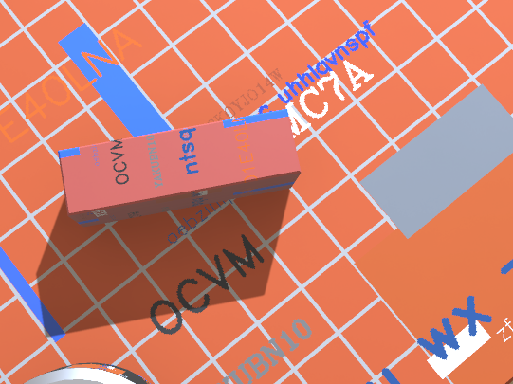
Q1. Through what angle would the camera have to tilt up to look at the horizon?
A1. 78 degrees

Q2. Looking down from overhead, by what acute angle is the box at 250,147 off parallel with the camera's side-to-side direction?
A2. 12 degrees

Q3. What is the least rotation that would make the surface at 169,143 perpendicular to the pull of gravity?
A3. 0 degrees

